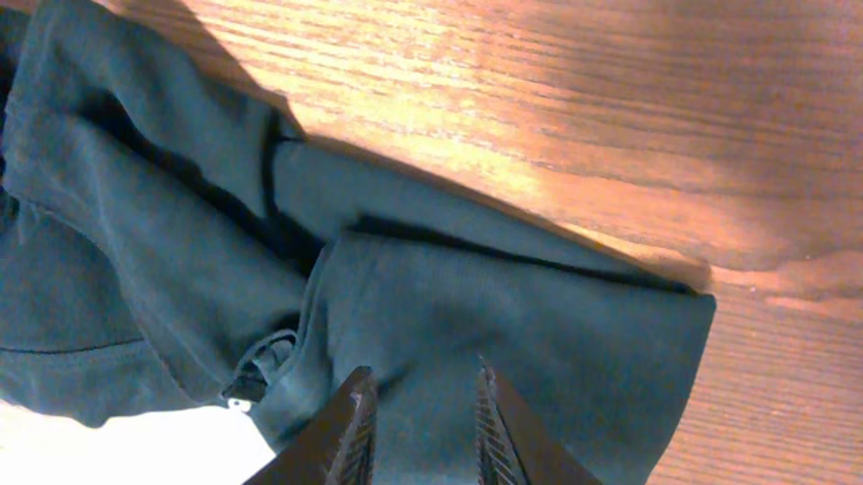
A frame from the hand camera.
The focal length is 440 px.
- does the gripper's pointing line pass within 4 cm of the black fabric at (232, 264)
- No
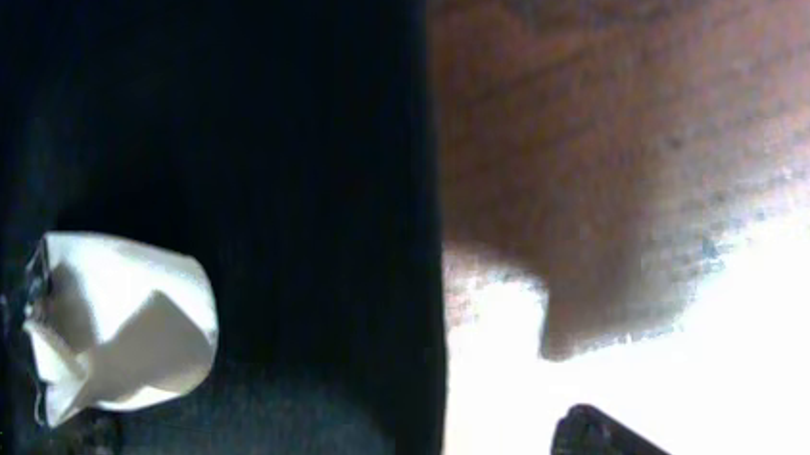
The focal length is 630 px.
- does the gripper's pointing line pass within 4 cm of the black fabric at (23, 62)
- No
